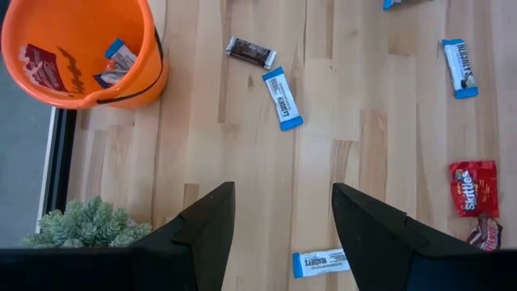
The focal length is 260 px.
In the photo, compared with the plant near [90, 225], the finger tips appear higher.
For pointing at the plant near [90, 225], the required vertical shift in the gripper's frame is down.
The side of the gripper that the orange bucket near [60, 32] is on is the left.
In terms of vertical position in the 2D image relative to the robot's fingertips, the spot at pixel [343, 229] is further down.
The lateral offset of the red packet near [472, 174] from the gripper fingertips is 306 millimeters right.
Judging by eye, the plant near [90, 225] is 295 millimeters from the camera.
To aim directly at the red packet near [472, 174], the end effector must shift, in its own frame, down.
